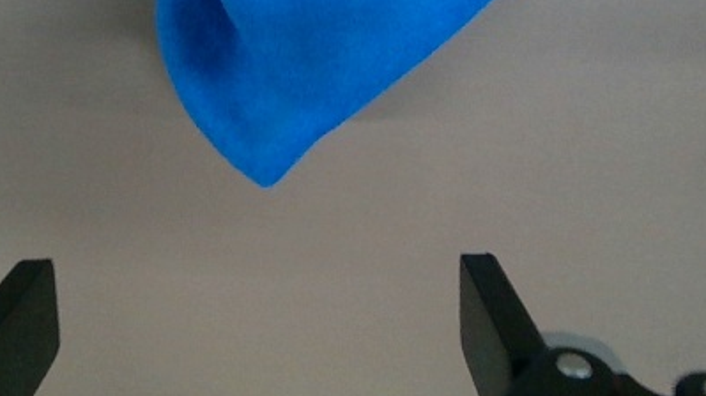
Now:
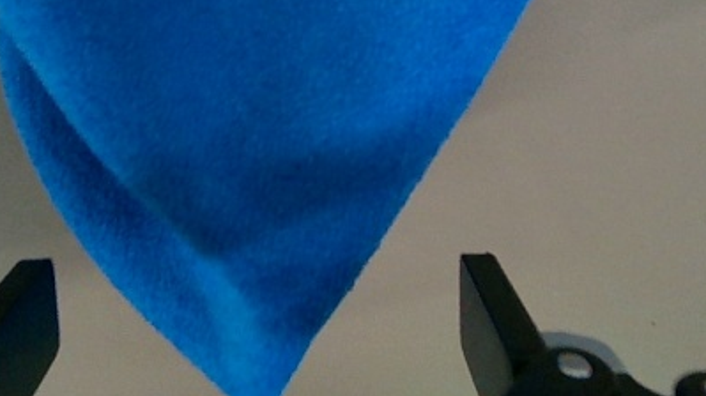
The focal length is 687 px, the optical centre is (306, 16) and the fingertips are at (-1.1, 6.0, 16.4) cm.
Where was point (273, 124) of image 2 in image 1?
[328, 29]
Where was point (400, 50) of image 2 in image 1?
[401, 17]
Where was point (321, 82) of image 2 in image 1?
[358, 18]
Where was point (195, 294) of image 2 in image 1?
[244, 116]
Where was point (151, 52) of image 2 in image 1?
out of view
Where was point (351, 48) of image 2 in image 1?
[377, 8]
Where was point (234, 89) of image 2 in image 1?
[313, 9]
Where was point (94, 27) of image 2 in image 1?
out of view
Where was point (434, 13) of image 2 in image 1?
[421, 6]
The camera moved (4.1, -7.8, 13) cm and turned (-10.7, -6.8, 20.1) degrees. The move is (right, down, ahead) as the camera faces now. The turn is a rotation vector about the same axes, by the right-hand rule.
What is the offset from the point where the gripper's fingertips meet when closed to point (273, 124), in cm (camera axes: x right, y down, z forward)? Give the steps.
In image 1: (328, 29)
Lens distortion: small
With the camera's turn undone = (328, 29) rotated by (10.7, 6.8, -20.1) degrees = (390, -122)
Shift in y = -122 - 124 = -246 px
Pixels from centre = -122 - 16 = -138 px
Depth = (focal length * move down - pixels from centre * move ahead) / shift = (687 * (-7.8) - (-138) * 13) / (-246) = (-5358.6 - (-1794)) / (-246) = -3564.6 / (-246) = 14.5 cm
Right of the camera = (x - centre x) * depth / focal length = (273 - 306) * 14.5 / 687 = -0.7 cm
Down from the camera = (y - centre y) * depth / focal length = (124 - 16) * 14.5 / 687 = 2.3 cm
From the fingertips = (right, down, depth) - fingertips = (-0.7, 2.3, 14.5) - (-1.1, 6.0, 16.4) = (0.4, -3.7, -1.9) cm
Is that point where the fingertips would close? no
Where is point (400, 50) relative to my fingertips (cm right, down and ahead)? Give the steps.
In image 1: (401, 17)
Lens distortion: small
With the camera's turn undone = (401, 17) rotated by (10.7, 6.8, -20.1) degrees = (459, -161)
Shift in y = -161 - 50 = -211 px
Pixels from centre = -161 - 16 = -177 px
Depth = (focal length * move down - pixels from centre * move ahead) / shift = (687 * (-7.8) - (-177) * 13) / (-211) = (-5358.6 - (-2301)) / (-211) = -3057.6 / (-211) = 14.5 cm
Right of the camera = (x - centre x) * depth / focal length = (400 - 306) * 14.5 / 687 = 2.0 cm
Down from the camera = (y - centre y) * depth / focal length = (50 - 16) * 14.5 / 687 = 0.7 cm
From the fingertips = (right, down, depth) - fingertips = (2.0, 0.7, 14.5) - (-1.1, 6.0, 16.4) = (3.1, -5.3, -1.9) cm
Is that point where the fingertips would close? no
